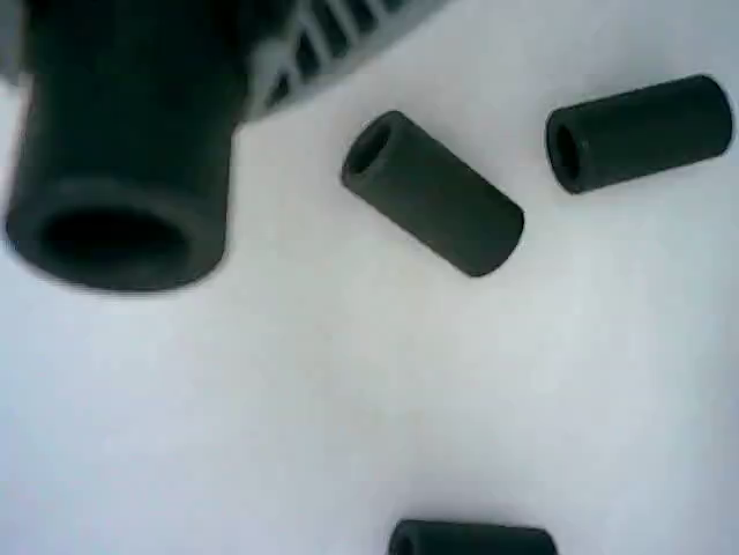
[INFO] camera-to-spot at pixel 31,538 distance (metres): 0.231
